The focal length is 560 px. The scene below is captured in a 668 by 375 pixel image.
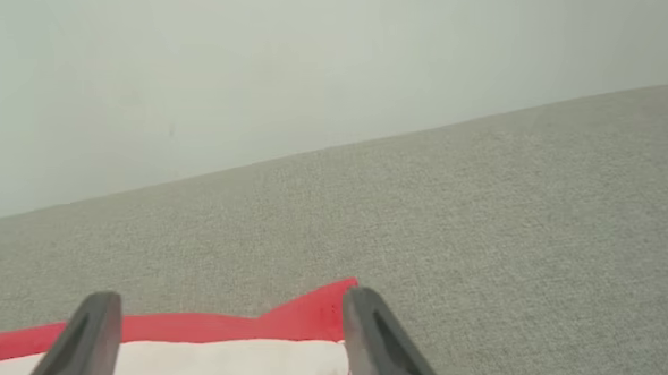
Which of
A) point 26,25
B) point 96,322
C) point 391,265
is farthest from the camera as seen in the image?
point 26,25

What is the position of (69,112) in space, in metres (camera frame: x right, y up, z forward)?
(-0.296, 0.086, 0.616)

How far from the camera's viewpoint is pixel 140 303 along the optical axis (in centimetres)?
29.1

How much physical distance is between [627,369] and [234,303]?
17.5cm

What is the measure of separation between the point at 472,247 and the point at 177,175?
1.434ft

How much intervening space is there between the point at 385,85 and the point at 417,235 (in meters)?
0.35

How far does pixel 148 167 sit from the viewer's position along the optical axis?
0.65 metres

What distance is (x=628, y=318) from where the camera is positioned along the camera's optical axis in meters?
0.24

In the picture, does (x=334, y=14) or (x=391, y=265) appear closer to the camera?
(x=391, y=265)

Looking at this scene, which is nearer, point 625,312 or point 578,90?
point 625,312

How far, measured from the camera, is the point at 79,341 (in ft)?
0.29

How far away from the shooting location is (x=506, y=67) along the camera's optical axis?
2.130ft

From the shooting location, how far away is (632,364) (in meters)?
0.22

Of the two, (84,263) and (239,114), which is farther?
(239,114)

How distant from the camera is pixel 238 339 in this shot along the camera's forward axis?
0.684ft

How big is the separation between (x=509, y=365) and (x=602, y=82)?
0.52m

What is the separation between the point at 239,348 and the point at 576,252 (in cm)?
18.0

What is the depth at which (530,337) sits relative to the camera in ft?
0.79

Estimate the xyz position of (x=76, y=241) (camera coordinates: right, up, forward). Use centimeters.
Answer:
(-18.2, -3.6, 37.5)

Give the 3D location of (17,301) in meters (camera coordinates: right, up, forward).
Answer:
(-0.191, -0.067, 0.310)

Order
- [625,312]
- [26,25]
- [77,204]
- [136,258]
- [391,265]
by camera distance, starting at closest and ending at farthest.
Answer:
[625,312] < [391,265] < [136,258] < [77,204] < [26,25]

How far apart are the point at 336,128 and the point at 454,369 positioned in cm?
45.3

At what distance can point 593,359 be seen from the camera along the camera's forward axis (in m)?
0.23
